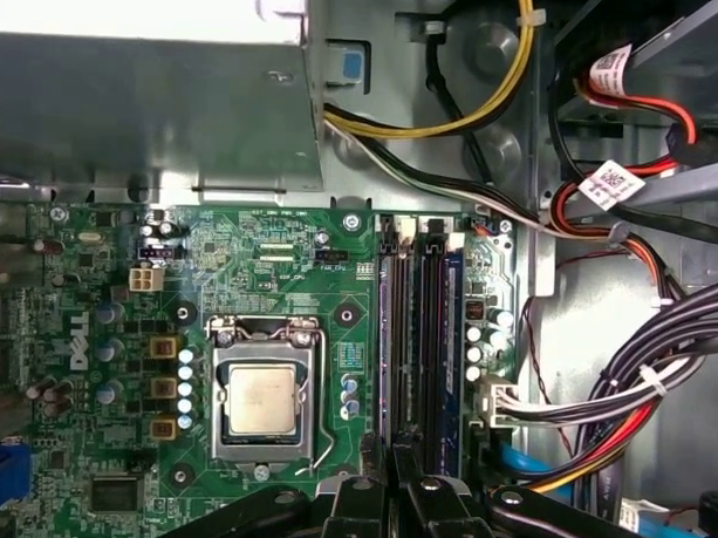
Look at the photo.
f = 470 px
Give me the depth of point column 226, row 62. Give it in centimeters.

Its depth is about 8.2cm.

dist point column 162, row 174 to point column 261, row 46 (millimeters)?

Estimated: 127mm.

